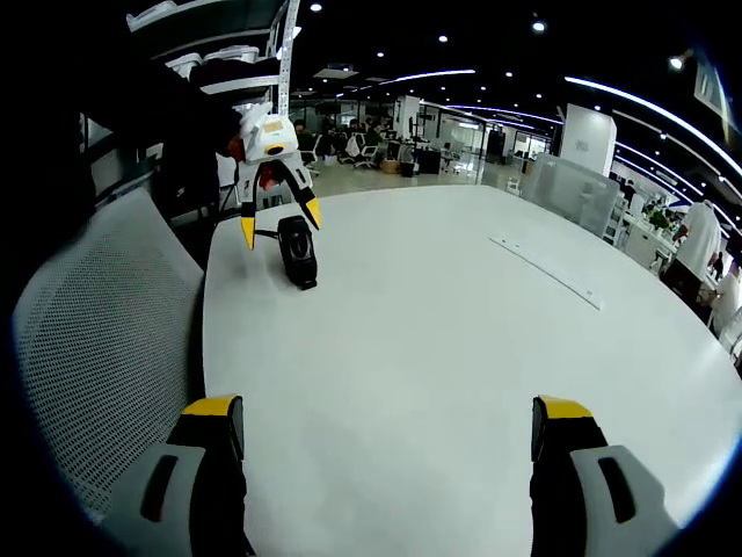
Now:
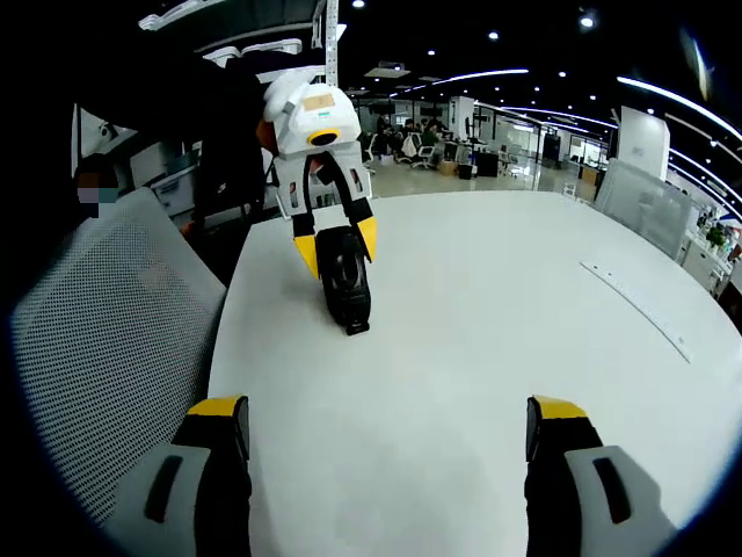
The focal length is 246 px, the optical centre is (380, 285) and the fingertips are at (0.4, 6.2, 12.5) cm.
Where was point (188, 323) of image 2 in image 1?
[175, 306]
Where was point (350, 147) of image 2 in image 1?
[294, 156]
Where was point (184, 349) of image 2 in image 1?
[172, 331]
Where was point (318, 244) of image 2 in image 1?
[279, 227]
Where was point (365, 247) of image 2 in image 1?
[313, 219]
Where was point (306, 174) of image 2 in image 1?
[258, 176]
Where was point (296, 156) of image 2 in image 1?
[256, 162]
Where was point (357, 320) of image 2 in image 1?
[308, 278]
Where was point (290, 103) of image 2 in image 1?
[256, 127]
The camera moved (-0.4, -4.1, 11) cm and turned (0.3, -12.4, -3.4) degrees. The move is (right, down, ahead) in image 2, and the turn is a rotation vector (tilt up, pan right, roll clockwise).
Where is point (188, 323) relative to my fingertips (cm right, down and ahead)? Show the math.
Match in image 1: (175, 306)
Lens distortion: too large to triangulate
Depth: about 23.1 cm
Right of the camera: about -23.6 cm
Down from the camera: about 4.7 cm
From the fingertips = (right, down, depth) - fingertips = (-23.6, 4.7, 23.1) - (0.4, 6.2, 12.5) = (-24.0, -1.5, 10.6) cm
Would the fingertips close on that exact spot? no
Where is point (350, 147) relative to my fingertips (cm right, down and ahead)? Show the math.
Match in image 1: (294, 156)
Lens distortion: too large to triangulate
Depth: about 21.7 cm
Right of the camera: about -3.0 cm
Down from the camera: about -13.7 cm
From the fingertips = (right, down, depth) - fingertips = (-3.0, -13.7, 21.7) - (0.4, 6.2, 12.5) = (-3.4, -19.9, 9.2) cm
Would the fingertips close on that exact spot? no
